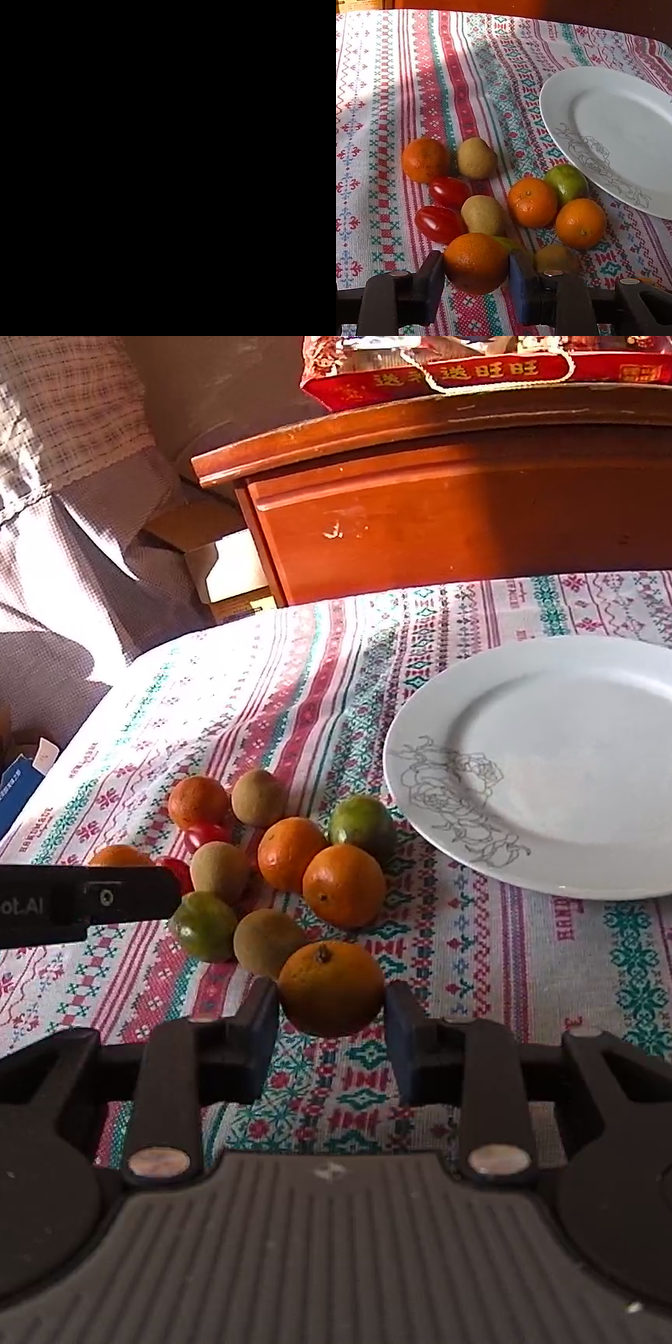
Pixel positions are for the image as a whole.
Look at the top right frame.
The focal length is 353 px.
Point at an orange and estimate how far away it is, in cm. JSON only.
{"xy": [475, 263], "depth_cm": 13.8}
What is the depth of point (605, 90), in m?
0.354
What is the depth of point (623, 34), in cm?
45.2
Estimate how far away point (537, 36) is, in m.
0.413
